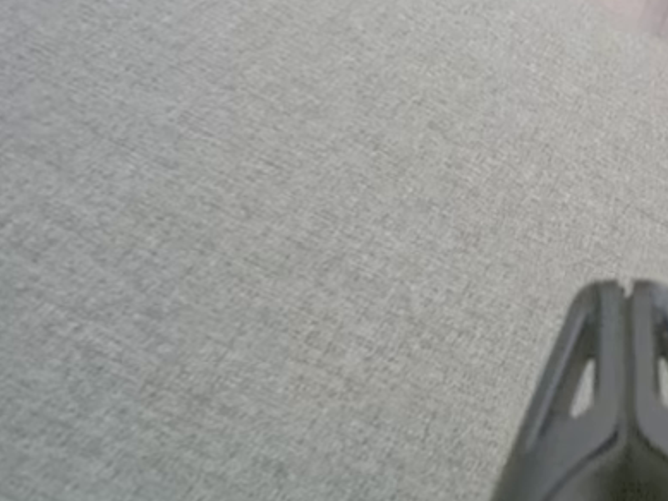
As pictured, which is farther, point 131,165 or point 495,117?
point 495,117

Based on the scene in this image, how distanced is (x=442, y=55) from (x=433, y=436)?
15.7cm

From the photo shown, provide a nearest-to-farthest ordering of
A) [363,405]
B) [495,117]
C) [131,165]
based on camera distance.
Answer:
[363,405] < [131,165] < [495,117]

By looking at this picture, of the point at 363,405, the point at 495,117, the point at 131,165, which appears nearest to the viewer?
the point at 363,405

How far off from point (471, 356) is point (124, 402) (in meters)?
0.074

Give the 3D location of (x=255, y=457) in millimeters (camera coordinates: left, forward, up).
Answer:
(14, 177, -40)

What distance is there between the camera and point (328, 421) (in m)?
0.185

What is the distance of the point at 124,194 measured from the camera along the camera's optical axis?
215 mm

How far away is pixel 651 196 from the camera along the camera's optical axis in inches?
10.77

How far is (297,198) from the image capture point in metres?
0.228

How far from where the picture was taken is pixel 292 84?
0.856 feet

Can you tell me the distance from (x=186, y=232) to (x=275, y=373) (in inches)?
1.67

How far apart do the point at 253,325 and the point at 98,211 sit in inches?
1.70

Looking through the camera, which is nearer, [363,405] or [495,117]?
[363,405]

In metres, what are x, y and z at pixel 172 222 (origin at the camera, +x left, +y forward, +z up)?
(0.035, 0.213, 0.007)

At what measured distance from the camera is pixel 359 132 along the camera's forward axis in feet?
0.832

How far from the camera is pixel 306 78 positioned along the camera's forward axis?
26.6cm

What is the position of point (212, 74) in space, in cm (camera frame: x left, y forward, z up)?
(3.2, 25.4, 4.9)

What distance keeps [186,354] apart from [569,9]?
0.890ft

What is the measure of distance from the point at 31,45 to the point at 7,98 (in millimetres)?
23

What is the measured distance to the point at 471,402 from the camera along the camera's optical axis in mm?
196

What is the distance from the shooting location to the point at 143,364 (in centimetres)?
18.6
